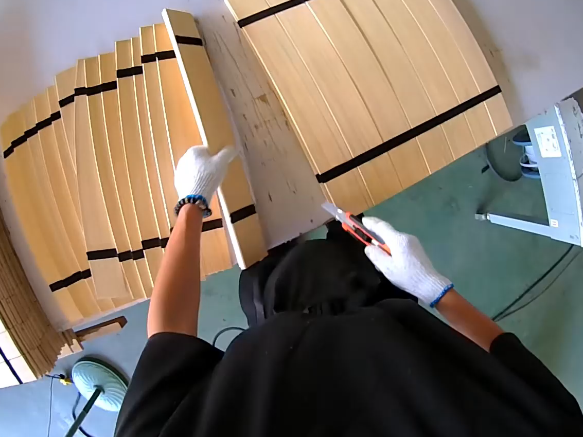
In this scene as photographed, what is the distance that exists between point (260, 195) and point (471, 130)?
1.652 ft

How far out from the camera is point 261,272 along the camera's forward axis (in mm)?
579

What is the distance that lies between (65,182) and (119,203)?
0.151 metres

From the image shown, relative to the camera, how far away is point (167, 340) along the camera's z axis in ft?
1.069

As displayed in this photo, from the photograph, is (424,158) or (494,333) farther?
(424,158)

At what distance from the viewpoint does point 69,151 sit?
55.0cm

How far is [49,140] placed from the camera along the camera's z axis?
0.543 meters

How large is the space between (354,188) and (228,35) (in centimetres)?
42.6

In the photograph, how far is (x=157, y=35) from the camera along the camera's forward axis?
541mm

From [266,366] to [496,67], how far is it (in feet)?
2.827

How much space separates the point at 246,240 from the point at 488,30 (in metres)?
0.830

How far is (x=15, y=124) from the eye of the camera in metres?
0.539

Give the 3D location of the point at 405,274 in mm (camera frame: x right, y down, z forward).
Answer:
(168, 84, 441)

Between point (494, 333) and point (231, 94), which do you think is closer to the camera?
point (494, 333)

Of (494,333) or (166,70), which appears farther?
(166,70)

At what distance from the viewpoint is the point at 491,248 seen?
1.526m

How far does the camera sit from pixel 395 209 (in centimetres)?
144.1

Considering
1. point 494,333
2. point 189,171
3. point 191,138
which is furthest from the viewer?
point 191,138

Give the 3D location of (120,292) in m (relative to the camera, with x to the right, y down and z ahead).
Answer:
(-0.370, 0.168, 0.605)

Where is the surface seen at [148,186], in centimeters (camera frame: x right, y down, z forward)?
(-28.4, -6.0, 57.9)

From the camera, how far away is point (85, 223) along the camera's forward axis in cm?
56.6

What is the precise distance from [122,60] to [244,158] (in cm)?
34.9

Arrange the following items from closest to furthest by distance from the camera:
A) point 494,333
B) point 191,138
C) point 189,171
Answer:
point 494,333, point 189,171, point 191,138
